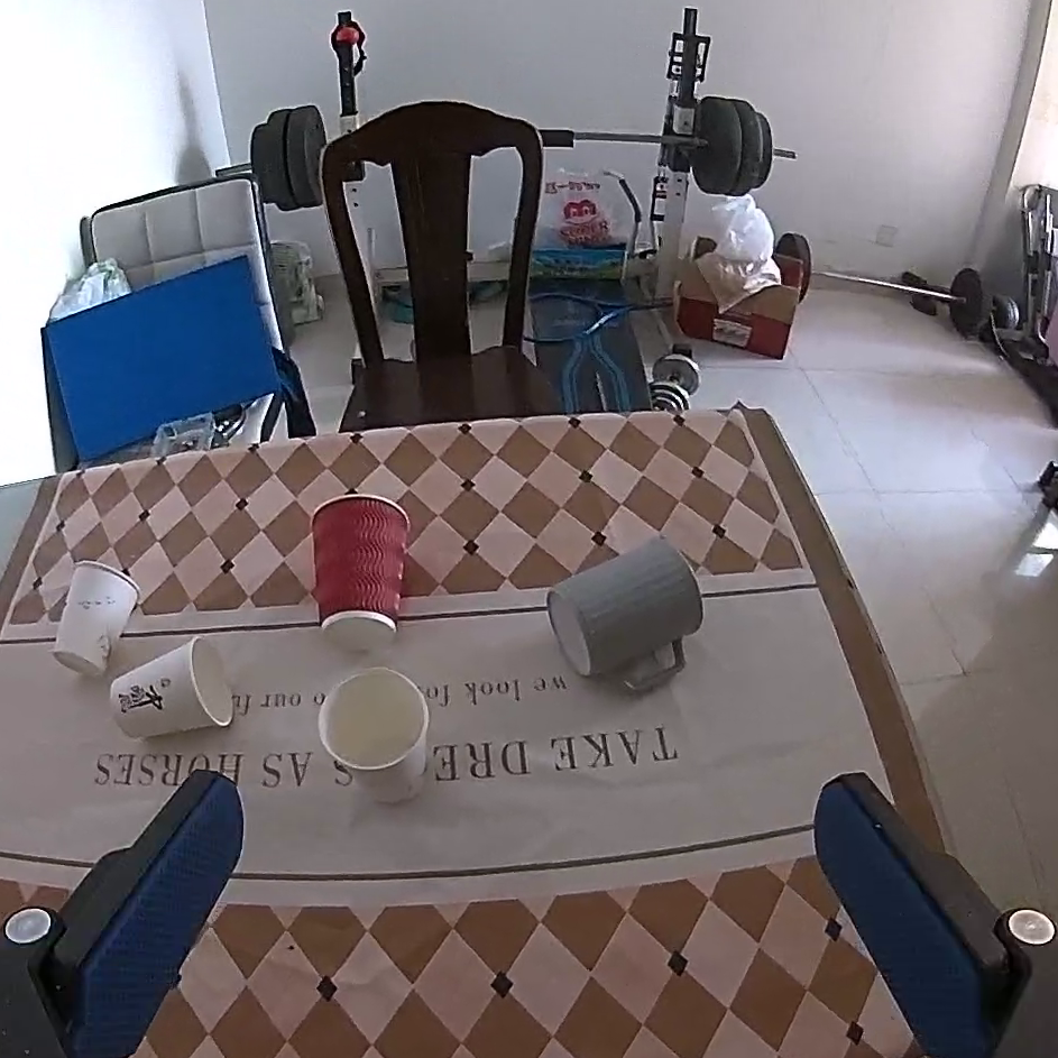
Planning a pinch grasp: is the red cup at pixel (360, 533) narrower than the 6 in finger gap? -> Yes.
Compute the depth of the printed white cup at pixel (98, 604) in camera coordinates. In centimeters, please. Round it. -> It's roughly 55 cm from the lens.
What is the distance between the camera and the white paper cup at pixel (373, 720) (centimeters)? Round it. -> The white paper cup at pixel (373, 720) sits about 48 cm away.
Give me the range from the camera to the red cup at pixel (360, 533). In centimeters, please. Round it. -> Somewhere near 57 cm.
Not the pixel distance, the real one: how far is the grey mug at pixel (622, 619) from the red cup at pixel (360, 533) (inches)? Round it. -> Estimated: 9 in.
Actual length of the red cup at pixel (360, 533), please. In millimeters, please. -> 132 mm, roughly.
